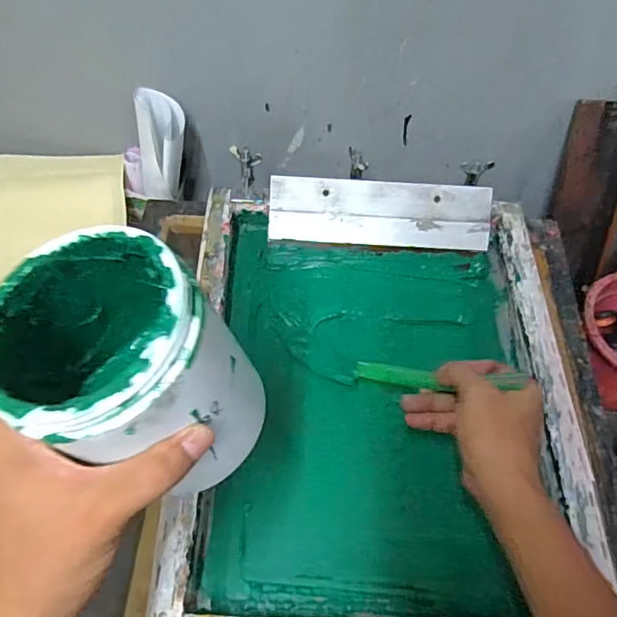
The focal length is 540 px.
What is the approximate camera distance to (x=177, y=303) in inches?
9.07

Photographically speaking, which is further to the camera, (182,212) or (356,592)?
(182,212)

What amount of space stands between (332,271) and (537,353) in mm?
228

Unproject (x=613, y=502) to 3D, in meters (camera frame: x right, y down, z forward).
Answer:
(0.276, 0.175, 0.485)

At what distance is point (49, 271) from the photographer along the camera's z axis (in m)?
0.266

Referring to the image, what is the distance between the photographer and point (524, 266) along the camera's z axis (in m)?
0.572

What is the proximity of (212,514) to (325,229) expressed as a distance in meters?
0.315

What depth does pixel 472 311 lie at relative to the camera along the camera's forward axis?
58.1 cm

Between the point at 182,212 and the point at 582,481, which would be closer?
the point at 582,481

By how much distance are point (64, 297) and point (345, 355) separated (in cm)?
32.0

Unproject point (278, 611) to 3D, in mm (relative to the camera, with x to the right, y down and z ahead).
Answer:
(-24, 240, 426)

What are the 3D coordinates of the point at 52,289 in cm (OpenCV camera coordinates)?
(-12.9, -0.9, 27.4)

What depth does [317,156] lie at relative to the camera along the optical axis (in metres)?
0.737

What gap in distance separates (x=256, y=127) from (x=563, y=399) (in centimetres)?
49.8

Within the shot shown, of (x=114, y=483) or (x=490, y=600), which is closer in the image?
(x=114, y=483)

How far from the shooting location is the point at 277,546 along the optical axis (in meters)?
0.454

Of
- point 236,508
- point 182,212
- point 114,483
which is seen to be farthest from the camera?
point 182,212

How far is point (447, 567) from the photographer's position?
1.436 feet

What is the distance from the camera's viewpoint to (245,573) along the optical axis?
17.38 inches

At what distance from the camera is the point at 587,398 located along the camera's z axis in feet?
1.778

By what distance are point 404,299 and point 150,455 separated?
0.396 m

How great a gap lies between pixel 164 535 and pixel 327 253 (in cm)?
33.1

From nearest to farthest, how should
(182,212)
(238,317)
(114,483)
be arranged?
(114,483), (238,317), (182,212)
